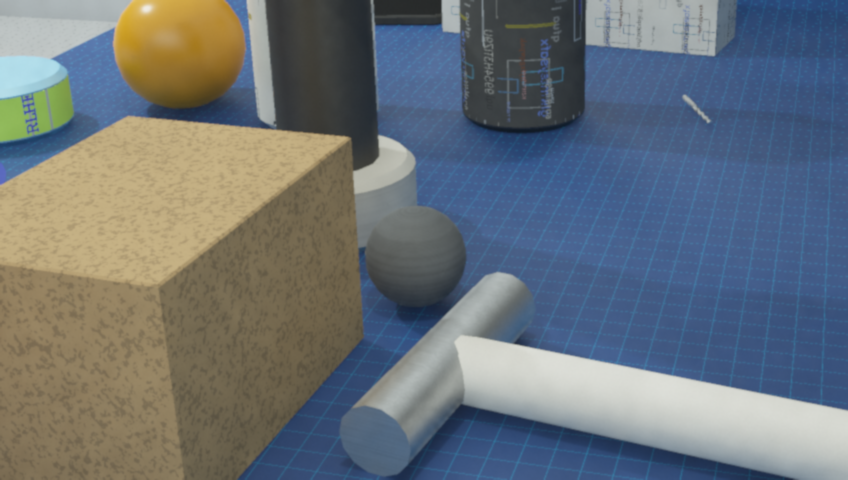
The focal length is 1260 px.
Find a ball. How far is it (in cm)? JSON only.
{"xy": [415, 256], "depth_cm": 51.1}
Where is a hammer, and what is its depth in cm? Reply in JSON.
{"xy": [578, 398], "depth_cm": 42.8}
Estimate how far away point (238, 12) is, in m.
1.041
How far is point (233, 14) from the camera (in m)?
0.792
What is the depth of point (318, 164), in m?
0.454
